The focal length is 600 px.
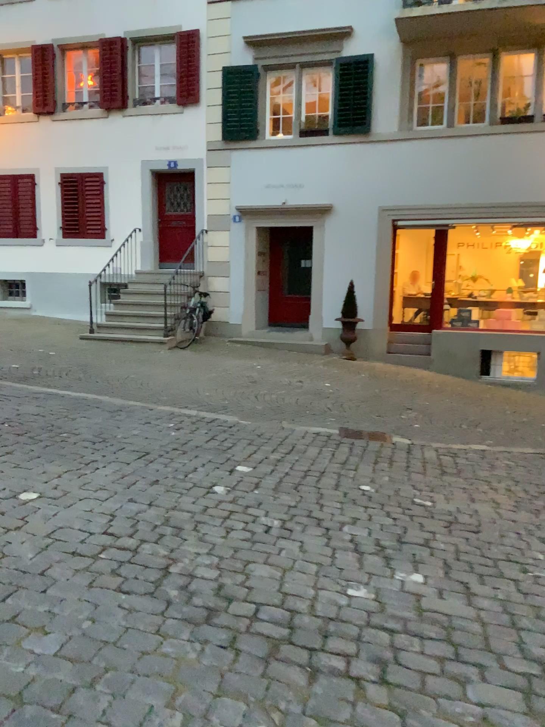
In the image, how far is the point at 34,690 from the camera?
189cm

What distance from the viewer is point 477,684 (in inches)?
83.7

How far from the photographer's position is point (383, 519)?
3.73 metres

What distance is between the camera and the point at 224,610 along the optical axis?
2.46 meters

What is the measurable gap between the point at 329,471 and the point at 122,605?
97.3 inches

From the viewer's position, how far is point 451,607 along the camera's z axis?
2672 millimetres

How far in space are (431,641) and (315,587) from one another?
575 mm

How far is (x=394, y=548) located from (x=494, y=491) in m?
1.60

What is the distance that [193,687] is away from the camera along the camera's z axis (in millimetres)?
1956

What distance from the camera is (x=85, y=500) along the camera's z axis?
355 centimetres

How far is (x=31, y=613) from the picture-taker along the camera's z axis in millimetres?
2312

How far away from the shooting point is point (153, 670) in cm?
203

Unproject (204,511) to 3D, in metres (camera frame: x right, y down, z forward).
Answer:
(-0.40, 0.92, 3.56)

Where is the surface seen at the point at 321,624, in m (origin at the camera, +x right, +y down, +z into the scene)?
(0.20, 1.09, 2.43)

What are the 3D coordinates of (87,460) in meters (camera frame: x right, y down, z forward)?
(-1.32, 0.75, 4.32)
